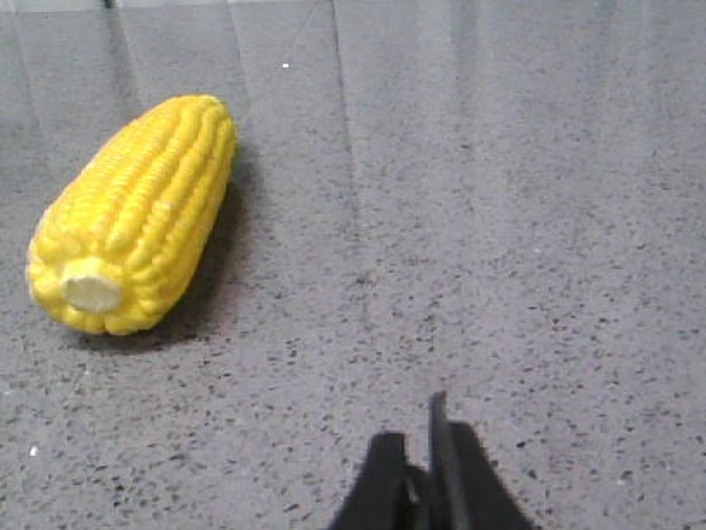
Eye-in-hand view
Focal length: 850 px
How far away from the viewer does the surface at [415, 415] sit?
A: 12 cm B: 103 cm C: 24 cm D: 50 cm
C

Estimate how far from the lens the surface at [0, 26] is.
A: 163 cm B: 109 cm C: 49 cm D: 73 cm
D

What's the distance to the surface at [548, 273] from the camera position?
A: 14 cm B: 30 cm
B

